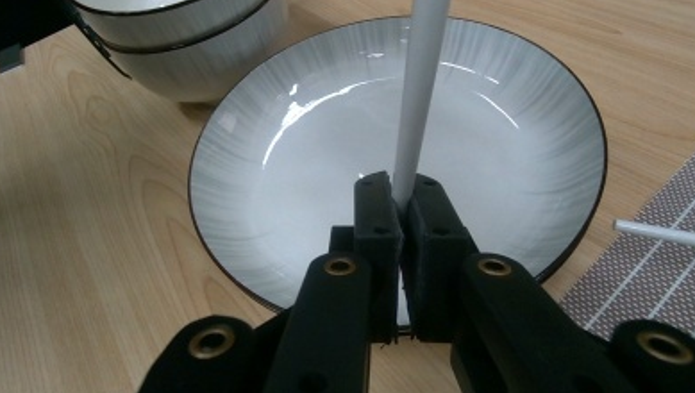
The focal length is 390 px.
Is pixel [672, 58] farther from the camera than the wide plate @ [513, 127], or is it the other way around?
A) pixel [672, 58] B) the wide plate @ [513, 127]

A)

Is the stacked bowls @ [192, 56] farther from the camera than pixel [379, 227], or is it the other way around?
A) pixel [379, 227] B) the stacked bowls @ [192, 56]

B)

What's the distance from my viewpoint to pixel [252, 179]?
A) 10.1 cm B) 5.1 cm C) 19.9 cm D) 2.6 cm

C)

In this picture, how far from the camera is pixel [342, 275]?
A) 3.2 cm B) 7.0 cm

B)

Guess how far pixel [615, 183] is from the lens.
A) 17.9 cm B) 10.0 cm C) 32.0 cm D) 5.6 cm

A)

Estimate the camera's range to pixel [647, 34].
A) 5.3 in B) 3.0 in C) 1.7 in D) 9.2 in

D)

